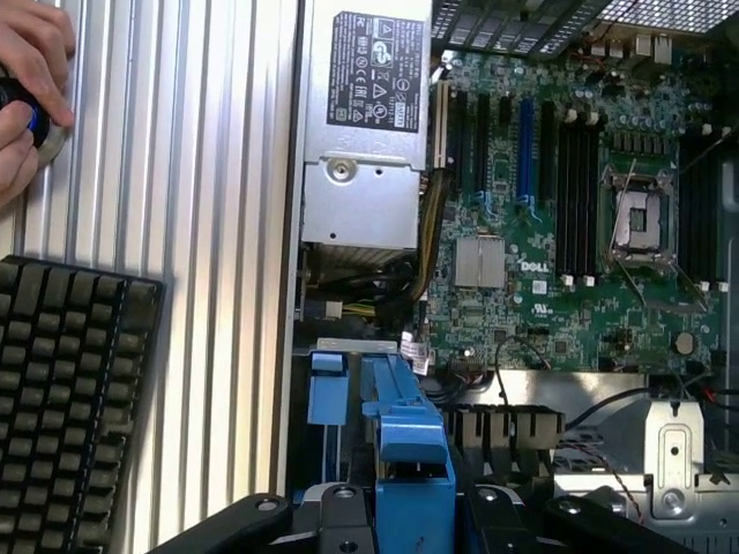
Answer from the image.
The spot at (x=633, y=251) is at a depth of 16 in.
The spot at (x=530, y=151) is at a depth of 16 in.
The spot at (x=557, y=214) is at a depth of 16 in.
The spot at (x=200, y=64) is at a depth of 16 in.
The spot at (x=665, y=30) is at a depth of 15 in.
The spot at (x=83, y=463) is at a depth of 13 in.
